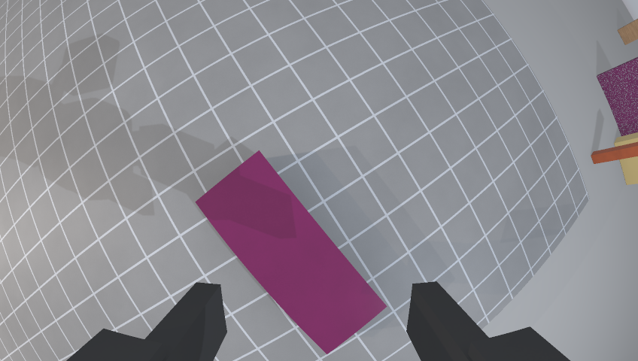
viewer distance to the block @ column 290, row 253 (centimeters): 17.6
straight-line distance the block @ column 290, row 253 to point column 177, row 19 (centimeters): 22.5
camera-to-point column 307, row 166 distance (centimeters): 21.5
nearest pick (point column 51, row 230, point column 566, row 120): point column 51, row 230
